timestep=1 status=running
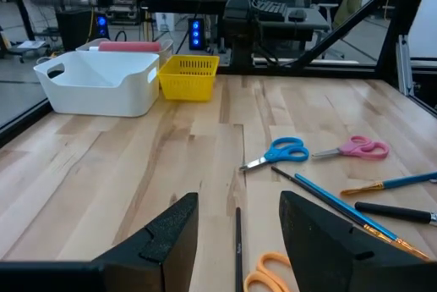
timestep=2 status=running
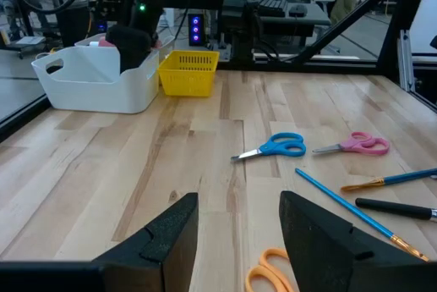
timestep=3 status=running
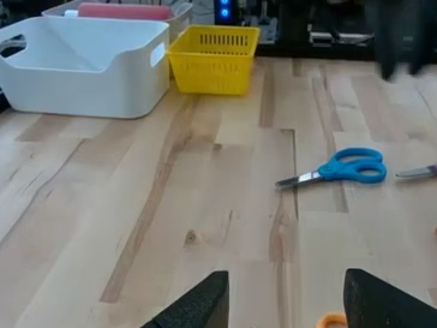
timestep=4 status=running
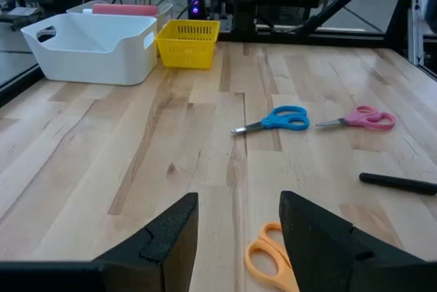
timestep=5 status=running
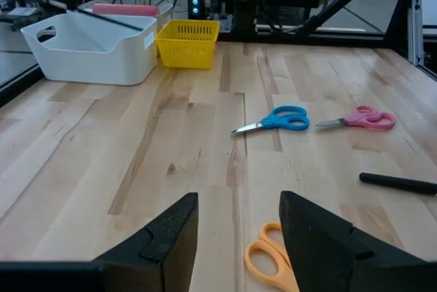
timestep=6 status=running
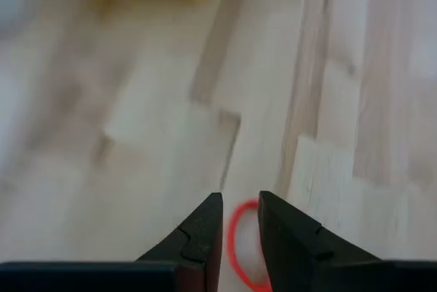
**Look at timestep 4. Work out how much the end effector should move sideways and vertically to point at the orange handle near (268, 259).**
right by 0.033 m / down by 0.101 m

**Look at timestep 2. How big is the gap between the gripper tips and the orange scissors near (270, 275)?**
about 0.149 m

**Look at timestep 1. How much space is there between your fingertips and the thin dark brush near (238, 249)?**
about 0.163 m

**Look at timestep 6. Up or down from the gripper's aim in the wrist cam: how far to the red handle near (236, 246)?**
down by 0.056 m

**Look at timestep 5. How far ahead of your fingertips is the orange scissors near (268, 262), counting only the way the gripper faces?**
about 0.082 m

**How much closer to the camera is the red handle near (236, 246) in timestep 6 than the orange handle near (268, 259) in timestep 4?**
0.053 m

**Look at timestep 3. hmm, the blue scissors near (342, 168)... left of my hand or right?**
right

